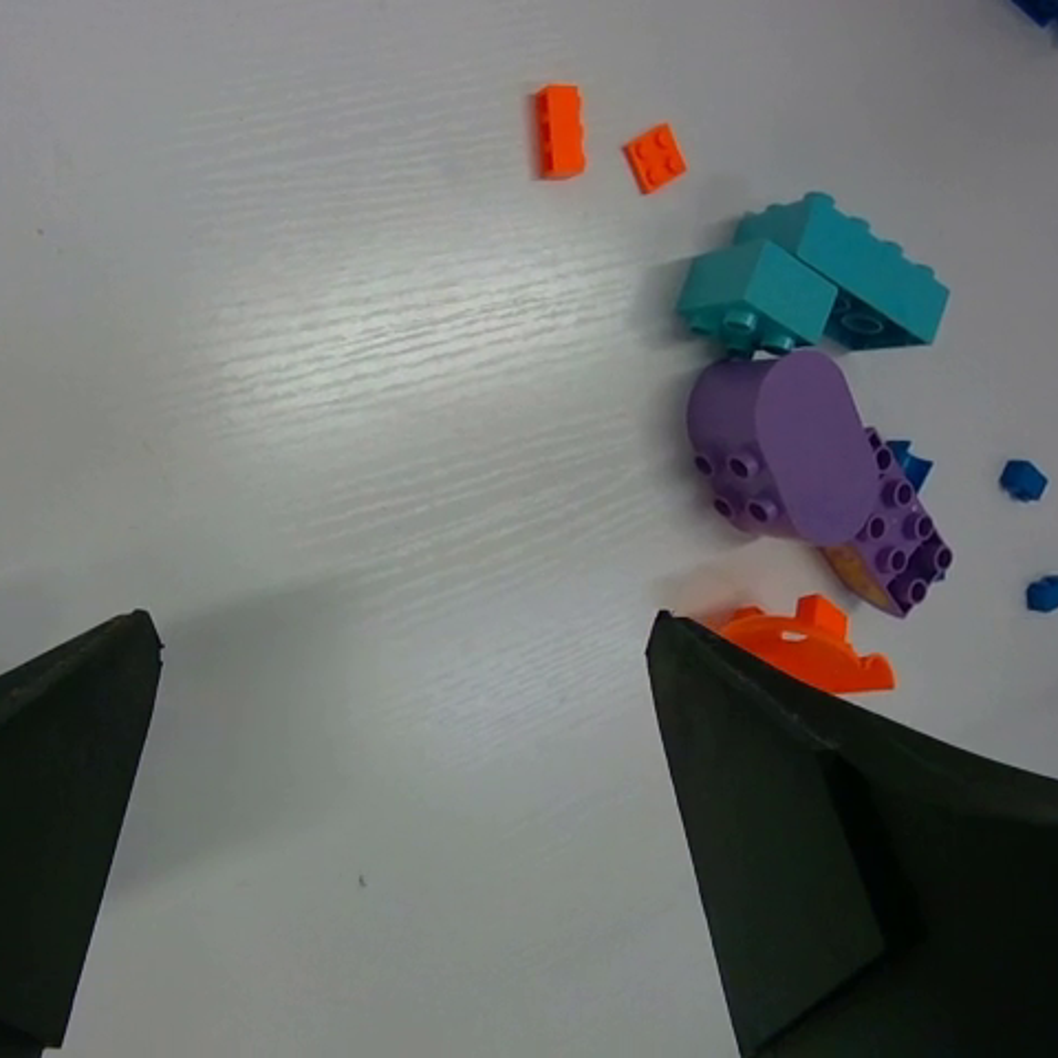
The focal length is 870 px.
Going by the picture, should the cyan brick at (893, 298) be shifted right or left to make it more off-centre?

right

Would the purple brick at (785, 461) have to move rightward in the picture to reach its centre?

no

If a hook dragged the purple brick at (785, 461) horizontally until it reached the nearer side edge of the picture, would it move right or left?

right

